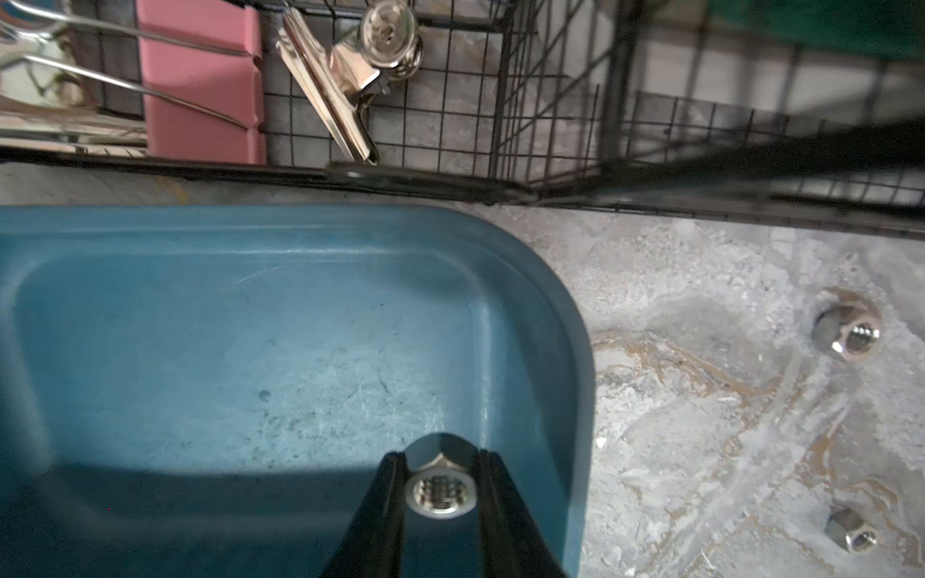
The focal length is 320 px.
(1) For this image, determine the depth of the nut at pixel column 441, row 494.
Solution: 3.4 in from the camera.
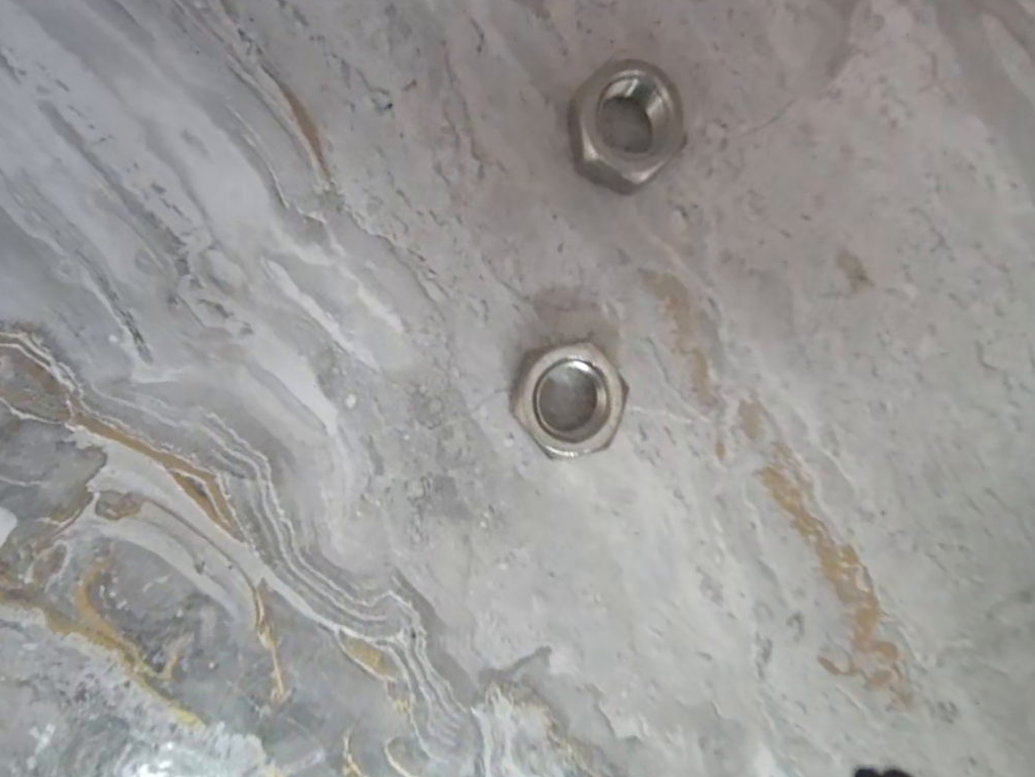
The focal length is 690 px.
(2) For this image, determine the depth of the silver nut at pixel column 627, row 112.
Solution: 6.2 in from the camera.
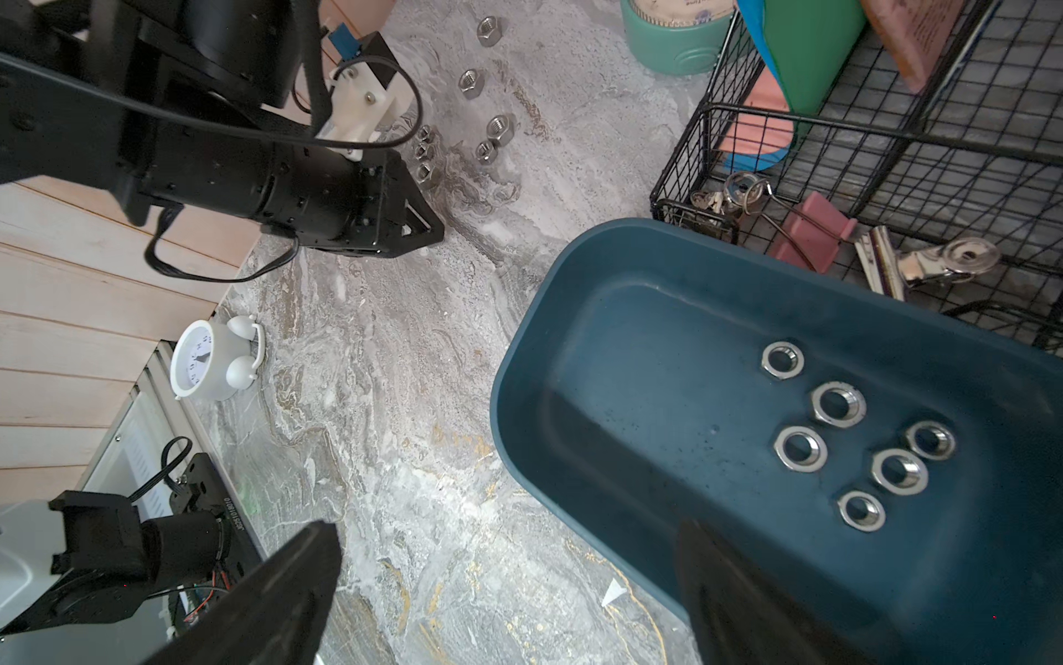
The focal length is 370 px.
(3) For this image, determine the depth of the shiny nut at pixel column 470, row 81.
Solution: 15.6 in from the camera.
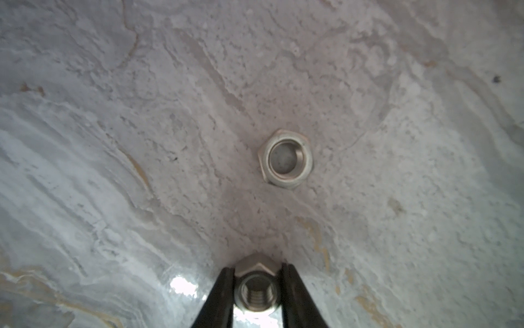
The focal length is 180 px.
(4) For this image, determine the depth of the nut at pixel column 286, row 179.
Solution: 3.2 in from the camera.
